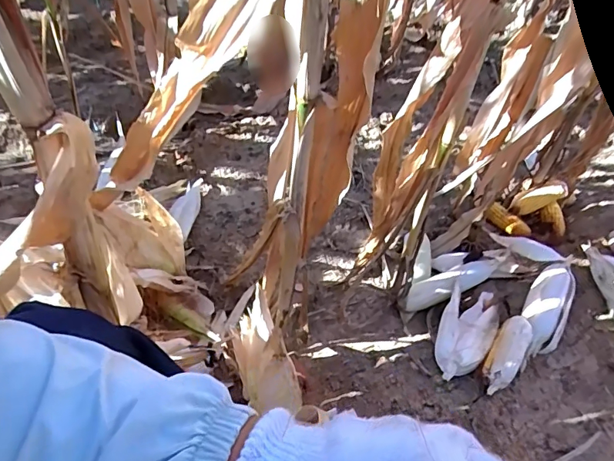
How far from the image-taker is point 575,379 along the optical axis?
0.89 meters

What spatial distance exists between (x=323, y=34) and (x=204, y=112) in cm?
66.9

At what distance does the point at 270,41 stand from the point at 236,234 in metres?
0.42

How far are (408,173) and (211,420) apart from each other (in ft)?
1.92

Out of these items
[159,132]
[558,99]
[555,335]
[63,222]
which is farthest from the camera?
[555,335]

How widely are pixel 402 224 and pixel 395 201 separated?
5.4cm

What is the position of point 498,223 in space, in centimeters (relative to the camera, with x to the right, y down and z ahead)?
(52.4, -2.0, 123.2)

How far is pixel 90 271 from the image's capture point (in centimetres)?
43.2

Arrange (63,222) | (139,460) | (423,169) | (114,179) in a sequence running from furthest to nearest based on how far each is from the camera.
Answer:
(423,169)
(114,179)
(63,222)
(139,460)

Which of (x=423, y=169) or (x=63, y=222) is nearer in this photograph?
(x=63, y=222)

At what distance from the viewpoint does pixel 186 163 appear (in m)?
1.13

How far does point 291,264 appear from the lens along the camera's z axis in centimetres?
68.2

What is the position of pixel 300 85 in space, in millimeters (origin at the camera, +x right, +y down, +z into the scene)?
(-7, -156, 487)

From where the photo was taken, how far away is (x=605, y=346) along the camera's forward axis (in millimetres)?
977

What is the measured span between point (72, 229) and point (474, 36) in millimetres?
530

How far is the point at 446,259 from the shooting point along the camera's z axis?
108.6 cm

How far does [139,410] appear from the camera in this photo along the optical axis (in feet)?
0.76

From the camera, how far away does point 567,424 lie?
0.83m

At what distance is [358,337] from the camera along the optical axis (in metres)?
0.94

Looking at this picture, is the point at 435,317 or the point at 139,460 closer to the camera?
the point at 139,460

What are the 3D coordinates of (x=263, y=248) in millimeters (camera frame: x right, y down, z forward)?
(-67, 28, 698)

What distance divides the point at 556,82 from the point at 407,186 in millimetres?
362

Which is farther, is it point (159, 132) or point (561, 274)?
point (561, 274)
